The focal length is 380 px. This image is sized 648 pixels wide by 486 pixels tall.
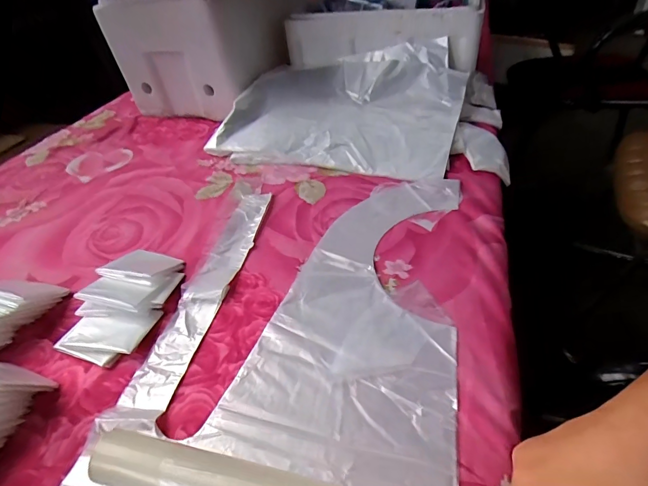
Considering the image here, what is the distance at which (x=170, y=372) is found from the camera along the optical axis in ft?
1.226

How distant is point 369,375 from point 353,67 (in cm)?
62.5

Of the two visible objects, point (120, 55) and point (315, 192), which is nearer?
point (315, 192)

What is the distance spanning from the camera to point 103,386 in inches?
14.50

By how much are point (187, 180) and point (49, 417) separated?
0.393 meters

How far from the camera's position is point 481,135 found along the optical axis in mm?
645

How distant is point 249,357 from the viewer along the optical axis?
37.8 centimetres

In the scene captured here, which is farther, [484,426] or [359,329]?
[359,329]

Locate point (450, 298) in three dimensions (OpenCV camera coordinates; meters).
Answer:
(0.136, 0.060, 0.405)

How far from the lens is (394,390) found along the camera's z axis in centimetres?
33.9

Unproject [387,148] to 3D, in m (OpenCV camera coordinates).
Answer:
(0.103, -0.155, 0.616)

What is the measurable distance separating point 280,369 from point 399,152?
403 mm

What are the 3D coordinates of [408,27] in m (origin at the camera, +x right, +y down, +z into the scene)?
(0.158, -0.401, 0.703)

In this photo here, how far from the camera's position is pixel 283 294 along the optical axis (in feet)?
1.433

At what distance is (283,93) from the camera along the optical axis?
2.328 ft

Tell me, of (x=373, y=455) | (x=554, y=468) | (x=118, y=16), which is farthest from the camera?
(x=118, y=16)

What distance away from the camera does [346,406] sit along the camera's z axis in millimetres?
331

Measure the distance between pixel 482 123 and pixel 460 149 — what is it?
11.2cm

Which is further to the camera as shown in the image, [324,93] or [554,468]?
[324,93]

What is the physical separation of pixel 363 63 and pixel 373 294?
540 millimetres

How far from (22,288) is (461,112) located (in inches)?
28.86

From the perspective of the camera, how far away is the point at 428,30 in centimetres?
72.7

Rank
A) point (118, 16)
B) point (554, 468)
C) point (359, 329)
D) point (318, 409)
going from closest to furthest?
point (554, 468), point (318, 409), point (359, 329), point (118, 16)
